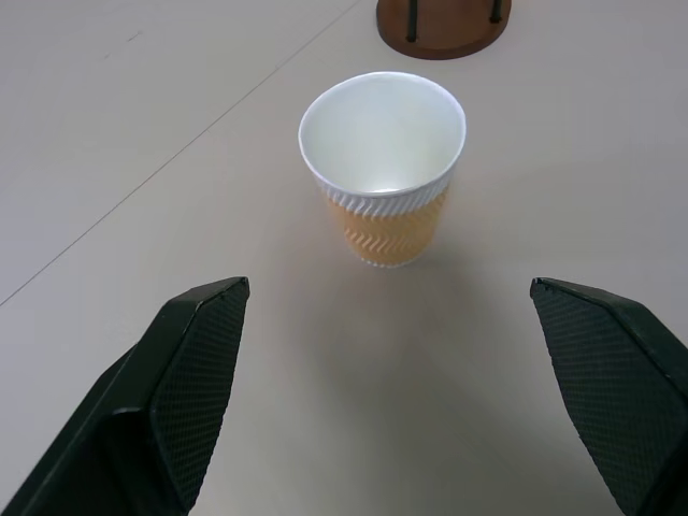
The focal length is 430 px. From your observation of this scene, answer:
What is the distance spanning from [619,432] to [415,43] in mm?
317

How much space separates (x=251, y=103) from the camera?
0.328 meters

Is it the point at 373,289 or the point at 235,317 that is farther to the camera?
the point at 373,289

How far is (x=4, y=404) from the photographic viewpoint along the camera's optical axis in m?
0.247

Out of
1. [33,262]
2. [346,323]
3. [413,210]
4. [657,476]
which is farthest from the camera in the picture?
[33,262]

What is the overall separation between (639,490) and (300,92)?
318mm

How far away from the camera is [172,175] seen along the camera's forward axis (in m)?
0.307

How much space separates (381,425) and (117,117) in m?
0.317

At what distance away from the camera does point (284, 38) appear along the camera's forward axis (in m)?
0.358

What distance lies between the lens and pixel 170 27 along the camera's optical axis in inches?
15.34

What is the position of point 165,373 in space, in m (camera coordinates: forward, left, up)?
(0.062, 0.026, -0.017)

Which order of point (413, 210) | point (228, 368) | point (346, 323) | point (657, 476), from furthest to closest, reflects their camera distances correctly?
1. point (346, 323)
2. point (413, 210)
3. point (228, 368)
4. point (657, 476)

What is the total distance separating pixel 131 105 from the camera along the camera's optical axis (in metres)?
0.349

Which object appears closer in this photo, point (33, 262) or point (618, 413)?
point (618, 413)

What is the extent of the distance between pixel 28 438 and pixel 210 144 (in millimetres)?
218

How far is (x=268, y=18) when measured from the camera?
0.372m

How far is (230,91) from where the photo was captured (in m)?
0.338

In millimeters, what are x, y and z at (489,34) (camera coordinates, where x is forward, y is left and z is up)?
(316, -110, 170)

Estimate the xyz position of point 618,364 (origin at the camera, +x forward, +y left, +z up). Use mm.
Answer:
(71, -47, -18)

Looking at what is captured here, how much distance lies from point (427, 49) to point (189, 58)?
203 mm

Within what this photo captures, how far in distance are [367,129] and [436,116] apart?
3.7 cm

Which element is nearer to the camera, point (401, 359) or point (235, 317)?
point (235, 317)

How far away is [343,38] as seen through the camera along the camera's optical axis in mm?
347
